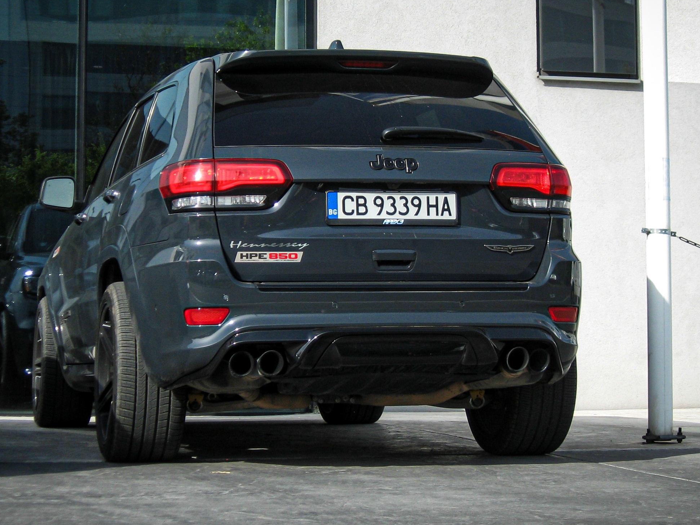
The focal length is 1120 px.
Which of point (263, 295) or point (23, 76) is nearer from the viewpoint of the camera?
point (263, 295)

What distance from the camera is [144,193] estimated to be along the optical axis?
4936 mm

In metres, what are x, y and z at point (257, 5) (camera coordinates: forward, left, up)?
(9.87, 0.82, 2.27)

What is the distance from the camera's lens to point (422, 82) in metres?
5.14

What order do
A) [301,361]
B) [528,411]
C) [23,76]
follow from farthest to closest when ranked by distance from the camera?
[23,76]
[528,411]
[301,361]

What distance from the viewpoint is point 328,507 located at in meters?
3.96

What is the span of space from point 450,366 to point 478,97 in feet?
4.25

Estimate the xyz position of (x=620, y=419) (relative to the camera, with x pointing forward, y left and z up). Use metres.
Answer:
(9.12, -2.19, -1.27)

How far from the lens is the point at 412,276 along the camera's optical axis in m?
4.63

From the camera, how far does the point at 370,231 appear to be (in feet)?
15.1

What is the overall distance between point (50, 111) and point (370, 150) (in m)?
5.30

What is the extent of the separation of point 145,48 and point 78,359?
12.9 ft

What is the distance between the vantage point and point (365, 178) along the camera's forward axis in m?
4.62

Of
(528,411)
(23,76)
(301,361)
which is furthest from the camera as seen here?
(23,76)

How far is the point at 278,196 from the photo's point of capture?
4.53m

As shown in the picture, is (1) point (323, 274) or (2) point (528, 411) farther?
(2) point (528, 411)

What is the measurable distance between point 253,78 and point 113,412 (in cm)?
161

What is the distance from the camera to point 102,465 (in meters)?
5.11

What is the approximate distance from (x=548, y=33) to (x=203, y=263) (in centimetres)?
684

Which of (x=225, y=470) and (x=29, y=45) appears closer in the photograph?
(x=225, y=470)

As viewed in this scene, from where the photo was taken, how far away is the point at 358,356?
15.0 ft

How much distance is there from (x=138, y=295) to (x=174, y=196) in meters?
0.50

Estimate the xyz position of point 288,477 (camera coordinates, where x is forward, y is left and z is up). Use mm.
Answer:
(4780, 263, -916)
